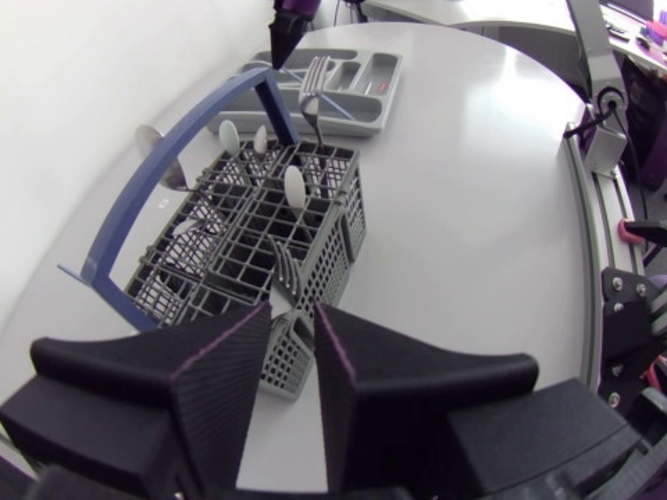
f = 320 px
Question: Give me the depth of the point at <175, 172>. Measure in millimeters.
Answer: roughly 189 mm

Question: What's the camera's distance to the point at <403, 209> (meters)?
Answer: roughly 0.381 m

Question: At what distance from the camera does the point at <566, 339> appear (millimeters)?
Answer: roughly 256 mm

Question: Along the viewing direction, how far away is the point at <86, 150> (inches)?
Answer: roughly 20.1 in

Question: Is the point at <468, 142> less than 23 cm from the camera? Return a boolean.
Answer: false

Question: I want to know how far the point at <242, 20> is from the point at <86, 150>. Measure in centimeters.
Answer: roughly 69.3 cm

